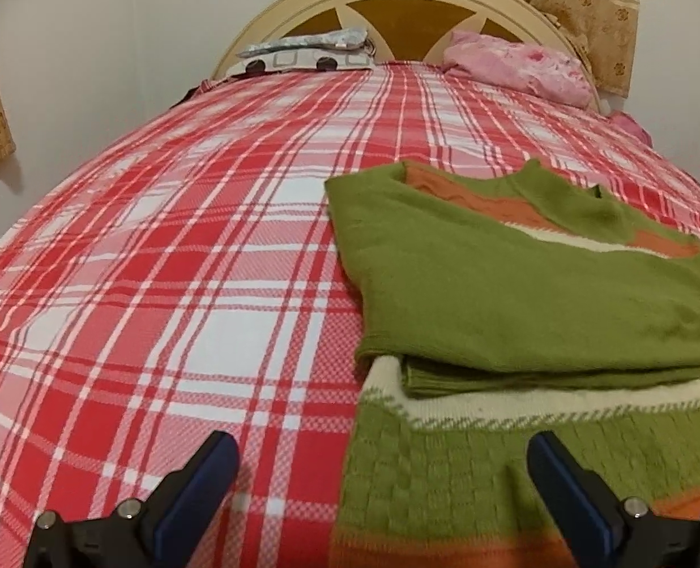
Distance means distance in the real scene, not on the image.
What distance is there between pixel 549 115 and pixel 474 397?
2.735 ft

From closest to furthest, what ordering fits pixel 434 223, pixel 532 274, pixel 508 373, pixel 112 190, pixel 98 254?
pixel 508 373 < pixel 532 274 < pixel 434 223 < pixel 98 254 < pixel 112 190

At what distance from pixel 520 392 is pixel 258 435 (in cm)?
11.4

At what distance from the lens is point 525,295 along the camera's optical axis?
15.9cm

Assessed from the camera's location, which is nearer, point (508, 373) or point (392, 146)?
point (508, 373)

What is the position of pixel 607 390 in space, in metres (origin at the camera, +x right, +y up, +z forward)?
(0.121, -0.046, 0.124)

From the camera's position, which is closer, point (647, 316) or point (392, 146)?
point (647, 316)

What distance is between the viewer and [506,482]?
0.334 feet

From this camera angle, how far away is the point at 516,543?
8.3cm

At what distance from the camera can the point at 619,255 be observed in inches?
7.72

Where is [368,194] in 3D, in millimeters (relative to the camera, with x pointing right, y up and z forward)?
(12, 62, 232)

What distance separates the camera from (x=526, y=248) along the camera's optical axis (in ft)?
0.660

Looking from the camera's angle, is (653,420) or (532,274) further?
(532,274)

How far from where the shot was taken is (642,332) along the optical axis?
132 millimetres

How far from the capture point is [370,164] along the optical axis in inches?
12.80

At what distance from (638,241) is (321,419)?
31.2 cm

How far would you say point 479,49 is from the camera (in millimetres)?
1035

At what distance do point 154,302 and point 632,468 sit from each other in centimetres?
27.2

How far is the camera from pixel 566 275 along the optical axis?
0.572ft

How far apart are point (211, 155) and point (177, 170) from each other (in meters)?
0.045

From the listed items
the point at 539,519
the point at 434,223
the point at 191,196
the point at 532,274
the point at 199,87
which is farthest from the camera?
the point at 199,87

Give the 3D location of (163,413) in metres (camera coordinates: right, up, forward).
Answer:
(-0.089, -0.057, 0.137)

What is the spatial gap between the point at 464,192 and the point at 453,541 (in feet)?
0.801
